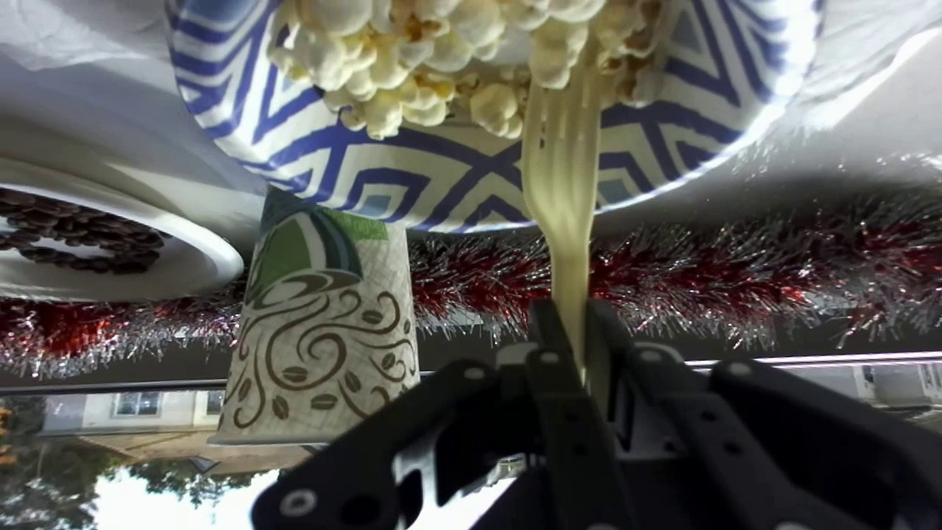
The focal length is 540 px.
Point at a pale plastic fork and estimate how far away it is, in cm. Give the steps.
Position in the image: (564, 111)
Edges: (527, 207), (594, 210)
Span in the image = sqrt((594 - 527)^2 + (210 - 207)^2) = 67 px
Physical span ≈ 2.0 cm
Distance = focal length * physical span / span in the image = 540 * 2.0 / 67 = 16.1 cm
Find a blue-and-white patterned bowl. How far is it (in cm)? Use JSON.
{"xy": [430, 179], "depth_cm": 19.9}
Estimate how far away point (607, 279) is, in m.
0.316
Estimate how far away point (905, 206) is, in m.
0.275
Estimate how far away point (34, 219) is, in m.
0.263
